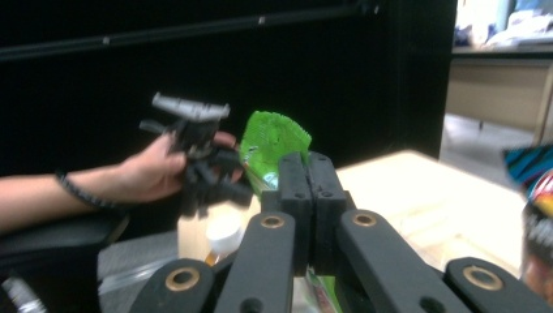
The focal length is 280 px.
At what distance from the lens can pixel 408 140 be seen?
1.551 meters

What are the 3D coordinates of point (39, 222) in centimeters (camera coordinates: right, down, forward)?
(-33.2, 9.2, 39.6)

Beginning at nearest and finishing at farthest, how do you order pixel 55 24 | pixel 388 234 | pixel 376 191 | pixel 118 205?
pixel 388 234
pixel 118 205
pixel 376 191
pixel 55 24

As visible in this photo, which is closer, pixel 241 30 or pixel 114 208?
pixel 114 208

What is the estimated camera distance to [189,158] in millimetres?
352

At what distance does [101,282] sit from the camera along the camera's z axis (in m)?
1.322

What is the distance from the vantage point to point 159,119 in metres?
1.226

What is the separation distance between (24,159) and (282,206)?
4.769ft

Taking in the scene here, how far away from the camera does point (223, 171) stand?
0.389 m

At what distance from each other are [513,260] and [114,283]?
1.484 m

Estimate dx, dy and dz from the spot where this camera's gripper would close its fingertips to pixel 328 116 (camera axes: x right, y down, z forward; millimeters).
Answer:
(261, -217, 1370)

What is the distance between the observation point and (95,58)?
1083 millimetres

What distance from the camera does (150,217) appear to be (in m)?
1.442

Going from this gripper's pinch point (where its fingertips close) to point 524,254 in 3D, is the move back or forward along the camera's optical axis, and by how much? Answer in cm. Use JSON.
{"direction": "forward", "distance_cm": 16.5}

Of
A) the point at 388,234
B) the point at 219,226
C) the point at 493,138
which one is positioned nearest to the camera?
the point at 388,234

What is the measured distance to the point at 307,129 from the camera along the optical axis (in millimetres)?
1469

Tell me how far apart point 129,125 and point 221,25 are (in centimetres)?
56.9

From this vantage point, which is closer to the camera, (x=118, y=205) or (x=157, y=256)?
(x=118, y=205)

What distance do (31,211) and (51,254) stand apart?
0.074 meters

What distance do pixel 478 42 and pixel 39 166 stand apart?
7.742ft

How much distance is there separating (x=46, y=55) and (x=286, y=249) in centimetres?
134.7

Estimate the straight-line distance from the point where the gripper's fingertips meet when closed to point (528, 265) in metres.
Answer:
0.304

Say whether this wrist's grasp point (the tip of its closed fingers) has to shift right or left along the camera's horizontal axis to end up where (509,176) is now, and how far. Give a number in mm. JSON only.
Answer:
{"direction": "right", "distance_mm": 231}

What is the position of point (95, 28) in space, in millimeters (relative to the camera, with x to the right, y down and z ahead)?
(-673, -482, 1051)

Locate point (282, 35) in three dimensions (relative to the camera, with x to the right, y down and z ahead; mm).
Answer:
(28, -544, 1272)

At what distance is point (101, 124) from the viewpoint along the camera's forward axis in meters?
1.167

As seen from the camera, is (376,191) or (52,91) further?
(52,91)
